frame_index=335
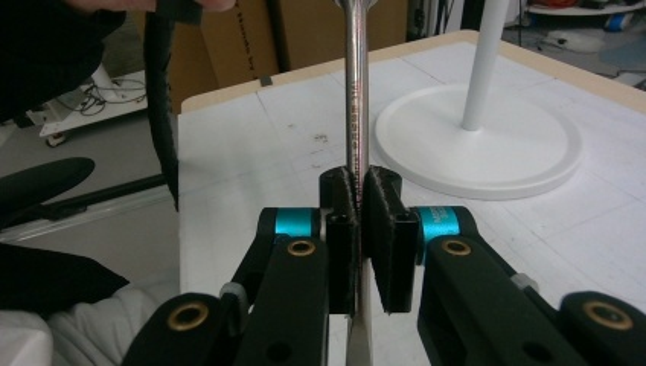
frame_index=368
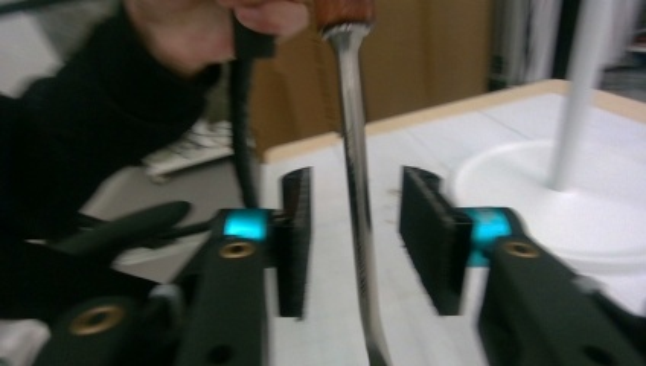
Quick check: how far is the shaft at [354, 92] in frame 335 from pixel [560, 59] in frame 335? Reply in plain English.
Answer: Somewhere around 257 centimeters.
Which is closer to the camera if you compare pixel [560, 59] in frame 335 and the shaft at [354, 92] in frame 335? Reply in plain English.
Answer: The closer one is the shaft at [354, 92] in frame 335.
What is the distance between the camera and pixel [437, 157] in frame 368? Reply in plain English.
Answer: About 46 centimeters.
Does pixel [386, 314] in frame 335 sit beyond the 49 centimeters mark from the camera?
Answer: no
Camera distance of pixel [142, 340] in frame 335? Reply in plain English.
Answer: 5 centimeters from the camera.
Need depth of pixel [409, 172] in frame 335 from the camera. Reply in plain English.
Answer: That's 32 centimeters.
